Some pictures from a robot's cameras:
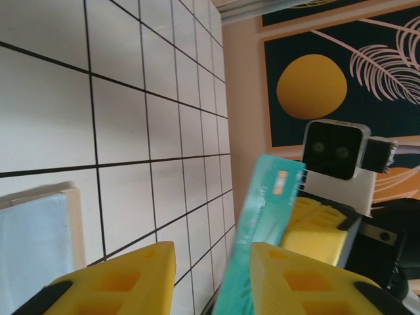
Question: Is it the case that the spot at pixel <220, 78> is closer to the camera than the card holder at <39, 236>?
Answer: no

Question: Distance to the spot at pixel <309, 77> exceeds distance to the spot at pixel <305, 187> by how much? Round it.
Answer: 50cm

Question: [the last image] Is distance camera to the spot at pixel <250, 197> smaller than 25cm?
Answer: yes

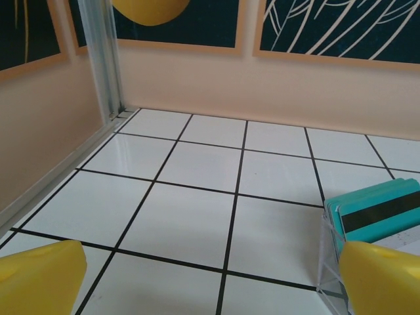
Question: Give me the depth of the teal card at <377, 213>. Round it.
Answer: 19cm

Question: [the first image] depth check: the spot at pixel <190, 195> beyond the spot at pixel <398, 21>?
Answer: no

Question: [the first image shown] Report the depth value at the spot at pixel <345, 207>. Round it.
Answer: 18cm

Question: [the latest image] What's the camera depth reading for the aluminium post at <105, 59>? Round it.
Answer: 46cm

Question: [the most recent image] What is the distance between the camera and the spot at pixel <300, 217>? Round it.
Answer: 27cm

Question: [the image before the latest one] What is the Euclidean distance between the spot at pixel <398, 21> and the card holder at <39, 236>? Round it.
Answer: 84cm

